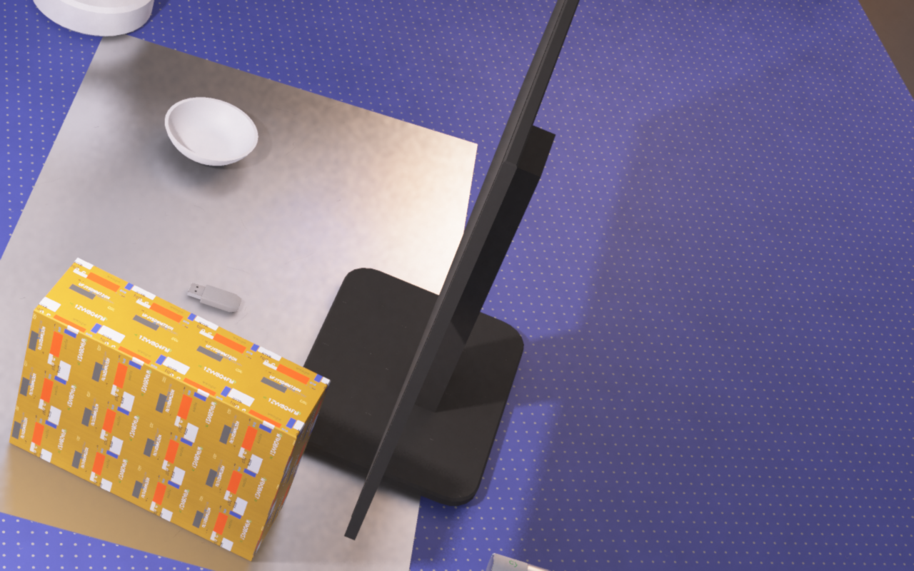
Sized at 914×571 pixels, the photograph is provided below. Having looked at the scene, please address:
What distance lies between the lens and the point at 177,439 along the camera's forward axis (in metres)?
1.207

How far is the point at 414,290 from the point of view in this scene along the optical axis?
1.504 m

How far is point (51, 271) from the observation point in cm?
140.6

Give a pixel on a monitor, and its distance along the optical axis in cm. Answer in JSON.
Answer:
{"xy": [397, 318], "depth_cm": 147.4}

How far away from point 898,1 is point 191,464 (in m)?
2.997

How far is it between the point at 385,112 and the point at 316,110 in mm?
73

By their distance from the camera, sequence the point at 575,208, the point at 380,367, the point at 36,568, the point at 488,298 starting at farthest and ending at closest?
the point at 575,208, the point at 488,298, the point at 380,367, the point at 36,568

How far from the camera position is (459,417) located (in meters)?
1.415

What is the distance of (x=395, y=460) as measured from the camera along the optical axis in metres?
1.362

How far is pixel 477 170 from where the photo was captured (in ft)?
5.463

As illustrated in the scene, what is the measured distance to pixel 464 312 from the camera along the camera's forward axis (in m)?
1.331

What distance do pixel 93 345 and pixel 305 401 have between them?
151 millimetres

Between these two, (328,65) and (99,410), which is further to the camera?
(328,65)

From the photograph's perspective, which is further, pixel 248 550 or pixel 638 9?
pixel 638 9

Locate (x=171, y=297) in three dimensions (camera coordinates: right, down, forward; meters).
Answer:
(-0.240, 0.010, 1.425)

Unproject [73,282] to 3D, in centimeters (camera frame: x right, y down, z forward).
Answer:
(-27.1, -0.2, 120.2)

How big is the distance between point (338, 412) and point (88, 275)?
0.854 feet

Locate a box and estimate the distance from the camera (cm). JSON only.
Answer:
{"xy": [163, 407], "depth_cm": 119.2}

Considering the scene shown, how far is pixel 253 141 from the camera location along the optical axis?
5.110 ft
